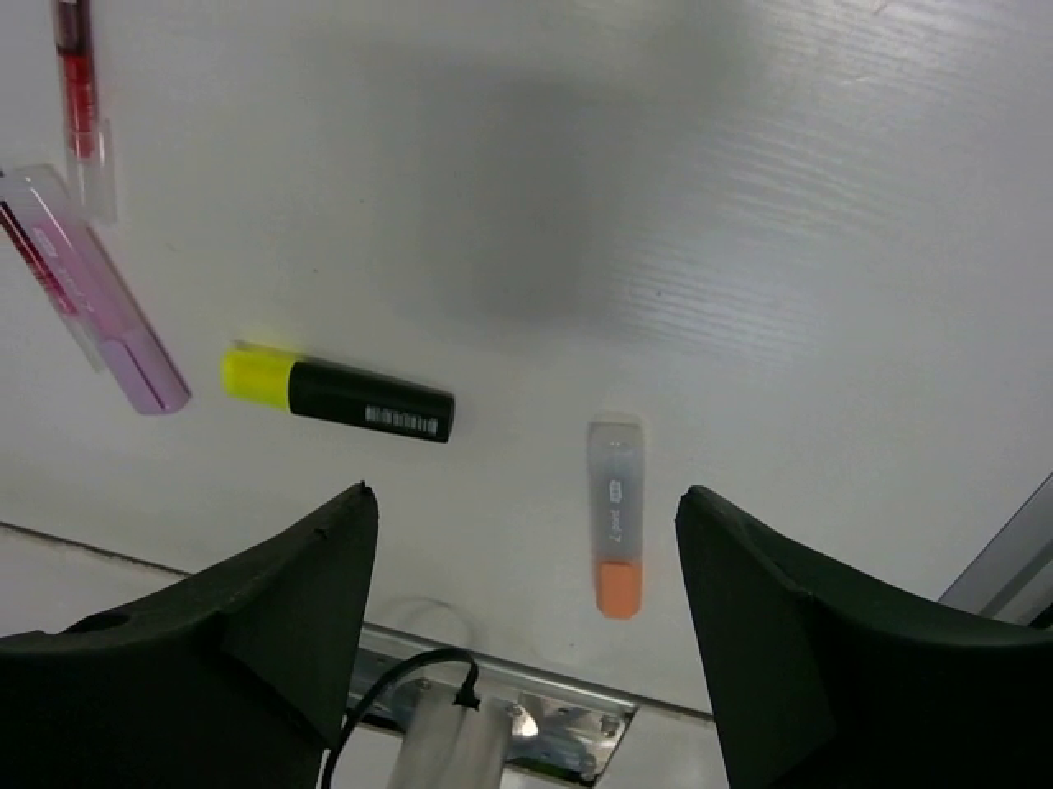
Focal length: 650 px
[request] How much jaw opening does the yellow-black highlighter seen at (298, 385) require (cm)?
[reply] approximately 2.6 centimeters
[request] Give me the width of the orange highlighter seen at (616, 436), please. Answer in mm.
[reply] approximately 24 millimeters
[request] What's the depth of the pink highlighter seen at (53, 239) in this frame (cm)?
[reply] approximately 27.0 centimeters
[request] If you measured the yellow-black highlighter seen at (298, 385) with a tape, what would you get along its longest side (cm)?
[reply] approximately 10.7 centimeters
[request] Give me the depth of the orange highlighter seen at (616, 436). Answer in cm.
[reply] approximately 28.6 centimeters
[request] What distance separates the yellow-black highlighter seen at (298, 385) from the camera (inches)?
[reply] approximately 11.4 inches
